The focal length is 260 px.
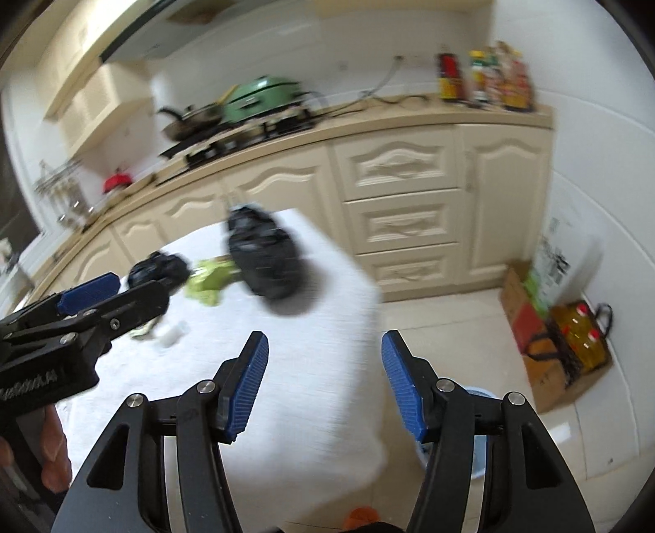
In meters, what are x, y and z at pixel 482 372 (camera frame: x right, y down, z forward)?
(0.553, 0.375, 0.731)

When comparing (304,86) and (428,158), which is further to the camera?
(304,86)

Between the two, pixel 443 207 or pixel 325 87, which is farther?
pixel 325 87

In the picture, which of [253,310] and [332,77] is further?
[332,77]

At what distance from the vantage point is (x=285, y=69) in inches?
37.38

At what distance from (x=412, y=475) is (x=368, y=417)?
646 mm

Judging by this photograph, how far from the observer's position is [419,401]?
0.071m

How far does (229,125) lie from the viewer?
843 mm

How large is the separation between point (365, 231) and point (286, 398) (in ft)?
2.472

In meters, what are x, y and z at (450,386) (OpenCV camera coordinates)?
(0.042, 0.041, 0.073)

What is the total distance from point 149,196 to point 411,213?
1.023m

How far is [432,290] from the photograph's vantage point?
101.9 cm

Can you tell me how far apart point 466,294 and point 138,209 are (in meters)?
1.518

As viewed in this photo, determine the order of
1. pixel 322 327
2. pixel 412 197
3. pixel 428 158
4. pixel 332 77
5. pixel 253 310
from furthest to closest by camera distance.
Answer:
1. pixel 332 77
2. pixel 412 197
3. pixel 428 158
4. pixel 253 310
5. pixel 322 327

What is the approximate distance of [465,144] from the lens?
622mm

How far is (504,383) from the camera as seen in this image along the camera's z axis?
666 mm

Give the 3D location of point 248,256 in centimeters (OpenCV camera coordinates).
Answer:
(-6.8, -0.8, 21.3)

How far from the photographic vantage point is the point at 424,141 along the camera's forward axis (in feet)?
2.110

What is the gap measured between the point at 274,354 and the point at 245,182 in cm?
73.2

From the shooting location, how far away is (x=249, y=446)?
0.138 metres

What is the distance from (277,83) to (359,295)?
0.811 m

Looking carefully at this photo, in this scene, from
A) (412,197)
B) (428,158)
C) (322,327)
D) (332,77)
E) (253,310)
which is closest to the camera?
(322,327)

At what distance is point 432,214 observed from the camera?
0.794 metres
